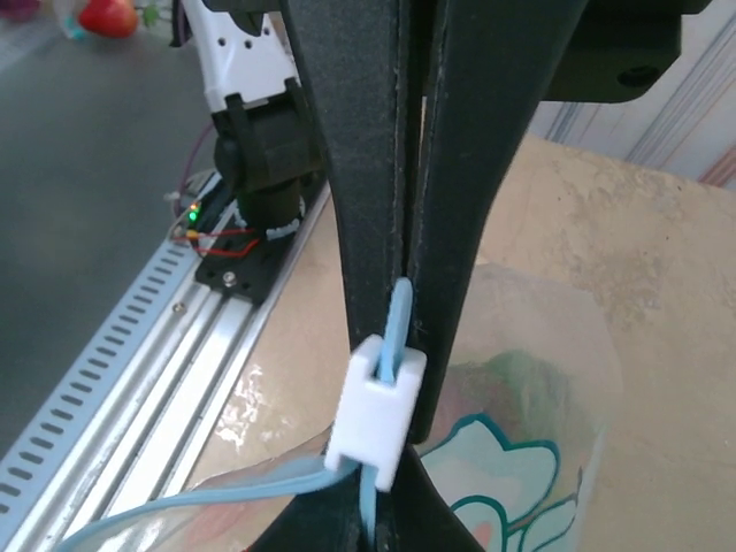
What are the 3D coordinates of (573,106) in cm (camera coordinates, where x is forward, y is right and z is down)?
(60.9, 28.2, -22.6)

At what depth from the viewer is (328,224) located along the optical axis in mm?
477

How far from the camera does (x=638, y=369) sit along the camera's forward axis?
41.3 centimetres

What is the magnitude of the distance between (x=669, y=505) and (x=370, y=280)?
0.411m

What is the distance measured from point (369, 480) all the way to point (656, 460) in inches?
16.05

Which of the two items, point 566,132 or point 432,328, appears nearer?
point 432,328

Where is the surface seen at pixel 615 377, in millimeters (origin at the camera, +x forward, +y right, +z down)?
(396, 221, 92)

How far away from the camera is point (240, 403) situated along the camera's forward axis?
36.3 centimetres

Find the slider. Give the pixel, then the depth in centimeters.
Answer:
(377, 415), 5.6 centimeters

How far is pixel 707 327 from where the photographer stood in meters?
0.448

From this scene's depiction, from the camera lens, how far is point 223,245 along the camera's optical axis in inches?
17.11

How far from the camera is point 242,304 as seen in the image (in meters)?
0.413

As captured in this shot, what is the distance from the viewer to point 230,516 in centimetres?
31.6

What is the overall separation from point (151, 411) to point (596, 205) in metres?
0.512

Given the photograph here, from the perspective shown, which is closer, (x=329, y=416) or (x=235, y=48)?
(x=235, y=48)

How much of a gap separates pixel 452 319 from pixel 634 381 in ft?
1.387

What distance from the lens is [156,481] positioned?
0.325 m

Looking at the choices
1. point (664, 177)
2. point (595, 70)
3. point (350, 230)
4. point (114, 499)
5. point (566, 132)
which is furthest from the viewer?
point (566, 132)
